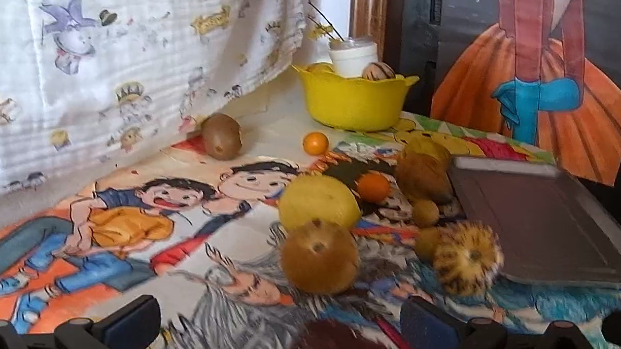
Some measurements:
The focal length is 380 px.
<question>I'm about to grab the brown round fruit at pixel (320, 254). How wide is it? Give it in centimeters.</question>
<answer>4.9 centimeters.</answer>
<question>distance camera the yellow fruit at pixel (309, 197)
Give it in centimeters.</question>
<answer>27.4 centimeters.</answer>
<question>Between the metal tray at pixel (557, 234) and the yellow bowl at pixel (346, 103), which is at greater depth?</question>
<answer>The yellow bowl.</answer>
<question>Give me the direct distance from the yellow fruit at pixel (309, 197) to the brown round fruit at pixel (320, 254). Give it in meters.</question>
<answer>0.062 meters.</answer>
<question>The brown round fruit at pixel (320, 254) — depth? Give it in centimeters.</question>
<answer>22.4 centimeters.</answer>
